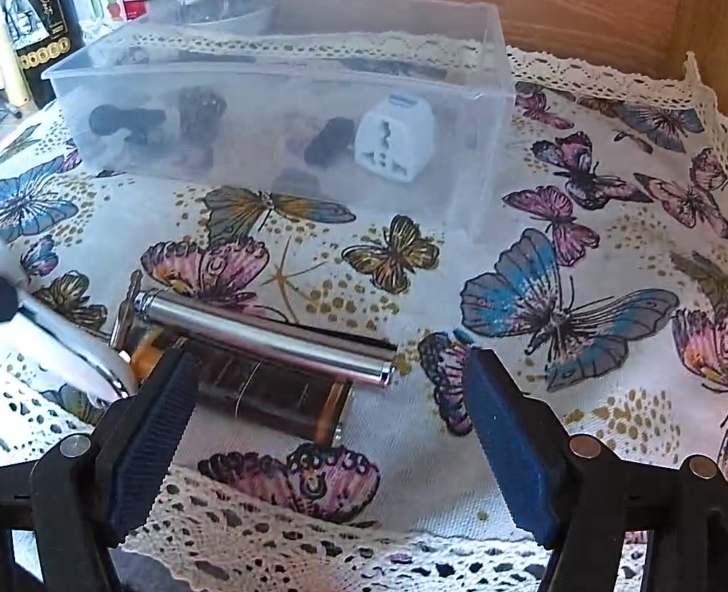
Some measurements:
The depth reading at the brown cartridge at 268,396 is 13.8 centimeters.
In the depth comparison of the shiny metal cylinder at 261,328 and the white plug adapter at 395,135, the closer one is the shiny metal cylinder.
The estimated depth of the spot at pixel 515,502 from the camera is 7.8 centimeters.
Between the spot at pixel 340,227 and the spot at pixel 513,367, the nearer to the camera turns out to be the spot at pixel 513,367.
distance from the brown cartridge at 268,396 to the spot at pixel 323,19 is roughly 28.5 centimeters
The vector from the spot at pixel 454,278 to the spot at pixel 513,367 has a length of 4.9 centimeters.
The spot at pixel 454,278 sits 18.8 centimeters from the camera.
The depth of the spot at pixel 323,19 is 28.9 centimeters.
